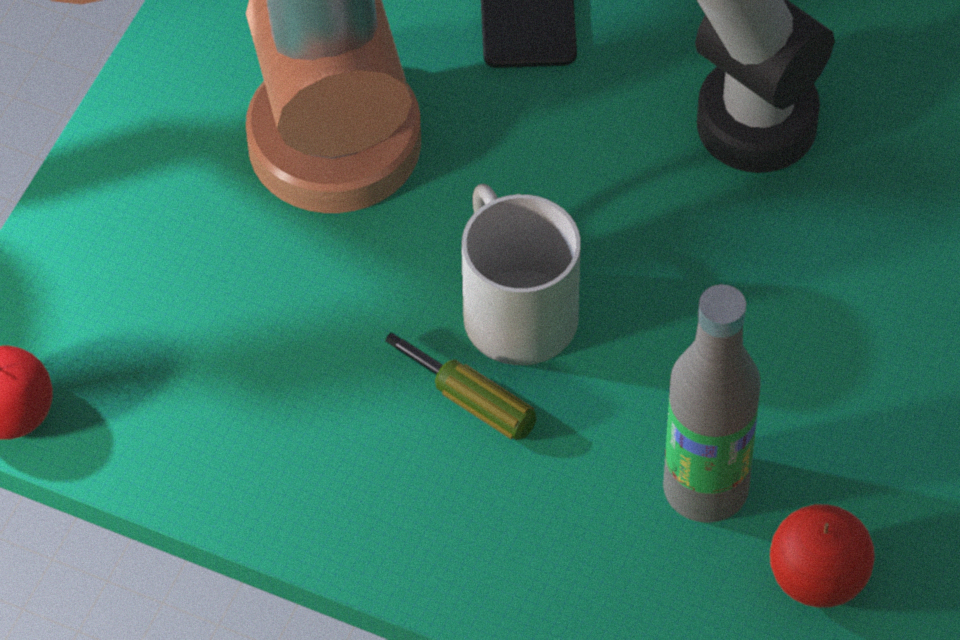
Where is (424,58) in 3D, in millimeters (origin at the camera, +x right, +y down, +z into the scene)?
(-42, -199, 2629)

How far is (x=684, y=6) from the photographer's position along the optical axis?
2.654 m

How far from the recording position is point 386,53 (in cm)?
245.6

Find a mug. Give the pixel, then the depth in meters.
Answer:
(520,277), 2.514 meters

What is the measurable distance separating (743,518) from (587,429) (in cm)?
13.0

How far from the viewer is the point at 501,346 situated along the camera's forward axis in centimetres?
246.1

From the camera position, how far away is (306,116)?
96.73 inches

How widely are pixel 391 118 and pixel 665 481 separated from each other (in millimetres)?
331

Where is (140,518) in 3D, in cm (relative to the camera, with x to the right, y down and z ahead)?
(-23.7, 13.9, 241.1)

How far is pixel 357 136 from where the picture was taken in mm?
2492

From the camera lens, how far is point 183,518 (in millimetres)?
2410

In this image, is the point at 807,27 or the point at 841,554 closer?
the point at 841,554

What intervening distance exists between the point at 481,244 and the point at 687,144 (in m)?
0.207

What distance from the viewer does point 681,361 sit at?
229.4 centimetres

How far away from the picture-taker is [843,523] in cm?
233.1

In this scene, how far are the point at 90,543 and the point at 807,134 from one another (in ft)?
3.232

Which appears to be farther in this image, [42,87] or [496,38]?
[42,87]

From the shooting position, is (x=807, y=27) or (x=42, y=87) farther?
(x=42, y=87)
